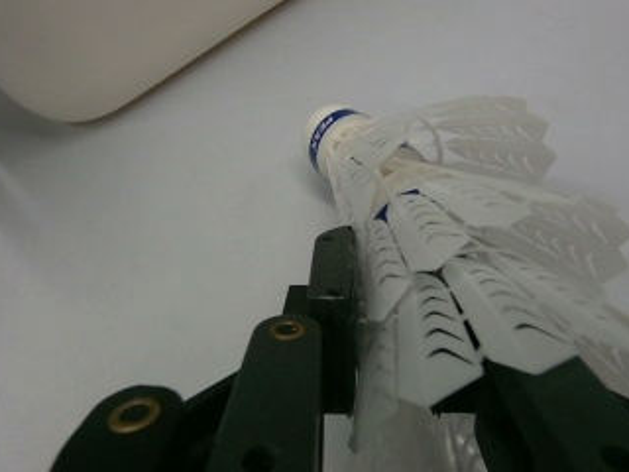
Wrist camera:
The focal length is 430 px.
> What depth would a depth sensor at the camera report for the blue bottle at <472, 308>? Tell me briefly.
This photo doesn't show any blue bottle.
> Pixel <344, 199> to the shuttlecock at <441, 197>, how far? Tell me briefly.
2.6 cm
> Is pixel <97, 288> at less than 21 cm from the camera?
Yes.
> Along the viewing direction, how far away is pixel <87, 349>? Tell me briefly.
I'd say 13.7 cm.
